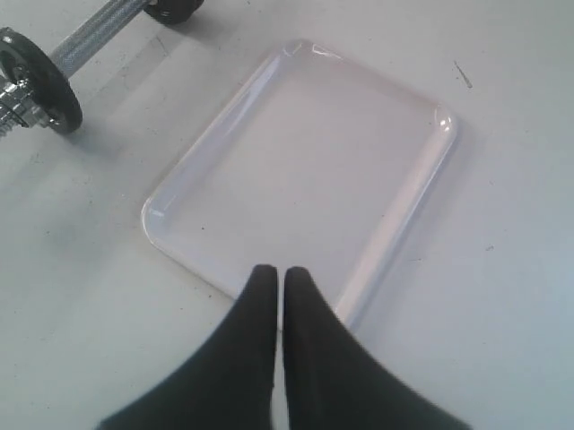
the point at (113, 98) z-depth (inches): 17.8
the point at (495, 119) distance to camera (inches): 16.7
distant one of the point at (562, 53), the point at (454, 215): point at (562, 53)
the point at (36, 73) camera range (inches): 13.8
